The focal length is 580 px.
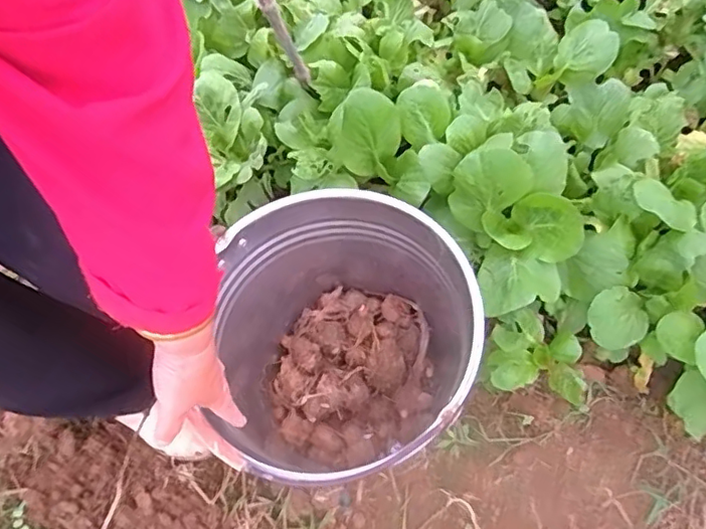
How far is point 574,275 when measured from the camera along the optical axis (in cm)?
81.7

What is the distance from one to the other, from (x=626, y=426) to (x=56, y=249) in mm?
758

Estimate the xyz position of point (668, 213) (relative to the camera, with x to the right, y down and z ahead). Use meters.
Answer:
(0.397, -0.064, 0.735)

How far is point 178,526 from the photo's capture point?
0.807m

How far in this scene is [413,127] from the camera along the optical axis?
85.7 centimetres

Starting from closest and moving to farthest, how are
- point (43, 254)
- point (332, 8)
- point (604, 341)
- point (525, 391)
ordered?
point (43, 254), point (604, 341), point (525, 391), point (332, 8)

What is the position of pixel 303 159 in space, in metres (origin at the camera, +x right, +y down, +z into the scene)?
(-0.074, -0.157, 0.871)

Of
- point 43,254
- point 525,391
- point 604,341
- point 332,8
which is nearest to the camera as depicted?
point 43,254

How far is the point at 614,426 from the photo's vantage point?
2.725ft

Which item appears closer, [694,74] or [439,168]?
[439,168]

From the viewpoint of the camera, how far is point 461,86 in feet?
2.867

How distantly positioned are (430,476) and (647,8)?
0.796 metres

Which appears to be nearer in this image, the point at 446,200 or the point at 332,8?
the point at 446,200

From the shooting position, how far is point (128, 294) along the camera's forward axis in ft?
1.293

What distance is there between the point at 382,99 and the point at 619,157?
337mm

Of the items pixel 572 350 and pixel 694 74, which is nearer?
pixel 572 350

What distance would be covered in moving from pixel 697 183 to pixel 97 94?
766mm

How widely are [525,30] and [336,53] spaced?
291 millimetres

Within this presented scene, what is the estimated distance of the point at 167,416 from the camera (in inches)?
18.80

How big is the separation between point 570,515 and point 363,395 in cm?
31.6

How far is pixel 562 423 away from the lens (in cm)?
83.3

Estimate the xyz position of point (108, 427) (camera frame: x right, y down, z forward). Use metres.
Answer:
(-0.365, 0.244, 0.871)

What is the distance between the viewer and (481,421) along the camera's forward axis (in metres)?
0.845
